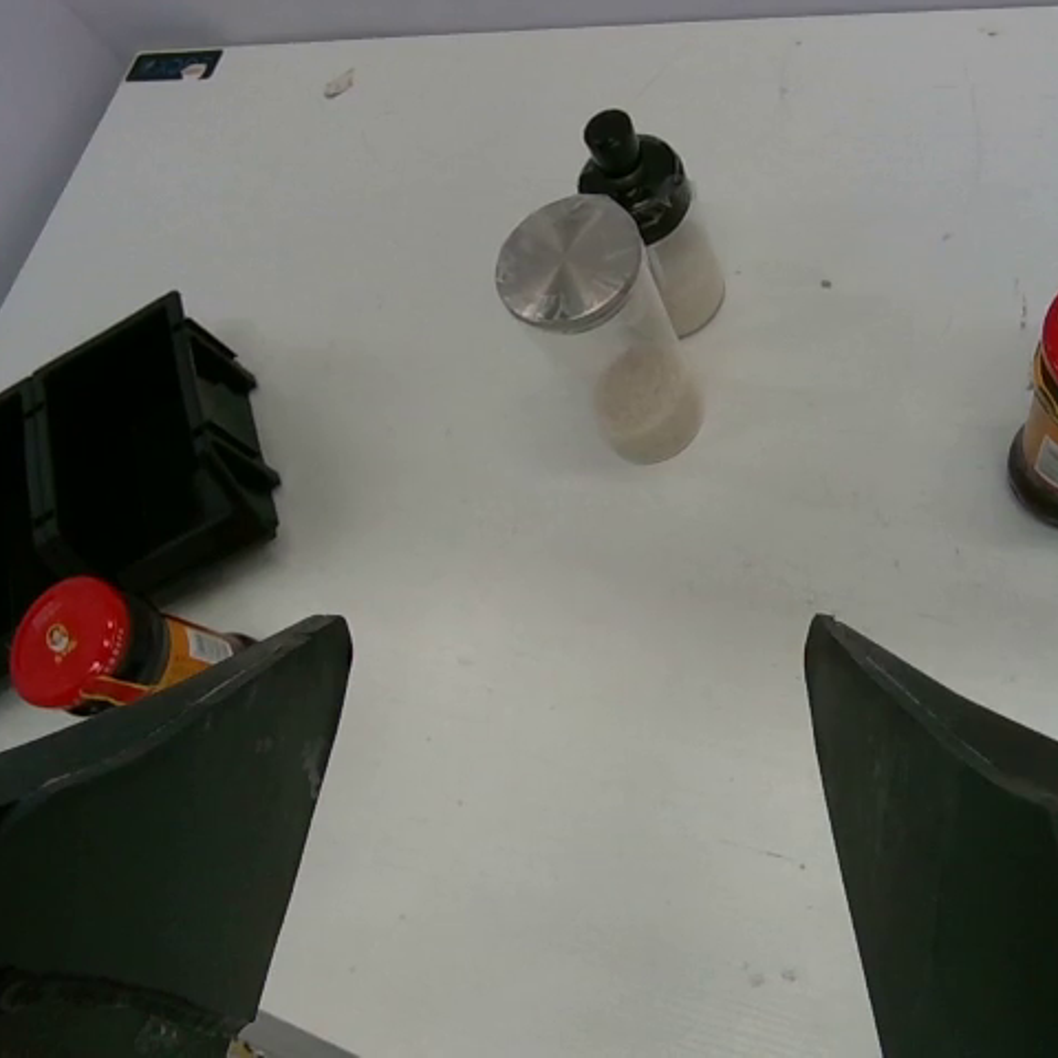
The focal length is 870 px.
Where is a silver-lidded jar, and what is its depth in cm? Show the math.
Pixel: (574, 276)
Edges: (559, 367), (658, 293)
Span in the image = √((658 - 559)² + (367 - 293)²) = 124 px
Real span ≈ 5.8 cm
Distance from the camera = focal length · real span / span in the image = 870 · 5.8 / 124 = 40.7 cm
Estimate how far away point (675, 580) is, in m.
0.481
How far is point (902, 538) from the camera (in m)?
0.452
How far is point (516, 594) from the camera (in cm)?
50.7
